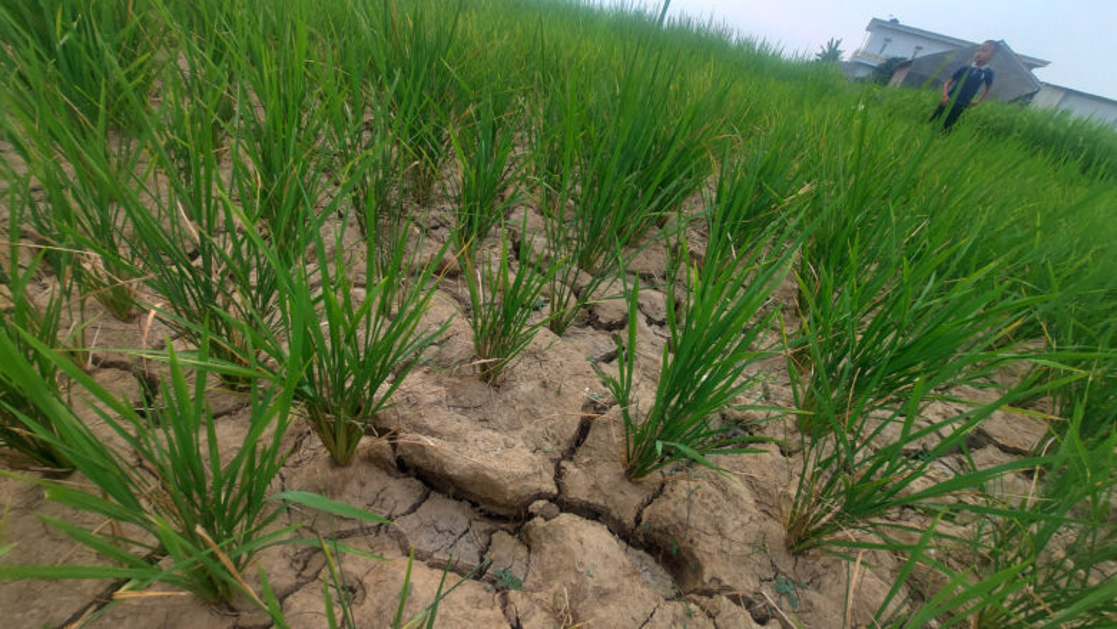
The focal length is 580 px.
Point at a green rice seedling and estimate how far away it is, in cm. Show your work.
Position in the image: (202, 224)
Endpoints: (185, 40), (234, 387)
Apparent size = √((234 - 185)² + (387 - 40)²) = 350 px
Physical size ≈ 45.2 cm
Depth = focal length × physical size / apparent size = 580 × 45.2 / 350 = 74.9 cm
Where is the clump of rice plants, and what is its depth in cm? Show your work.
Position in the image: (700, 348)
Endpoints: (640, 477), (746, 205)
Apparent size = √((746 - 640)² + (477 - 205)²) = 292 px
Physical size ≈ 37.7 cm
Depth = focal length × physical size / apparent size = 580 × 37.7 / 292 = 74.9 cm
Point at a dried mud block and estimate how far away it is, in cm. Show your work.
Position in the image: (496, 426)
Endpoints: (398, 454), (596, 389)
Apparent size = √((596 - 398)² + (454 - 389)²) = 208 px
Physical size ≈ 27.9 cm
Depth = focal length × physical size / apparent size = 580 × 27.9 / 208 = 77.8 cm
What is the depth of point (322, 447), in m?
0.76
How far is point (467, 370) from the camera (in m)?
0.81
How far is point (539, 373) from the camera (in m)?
0.81
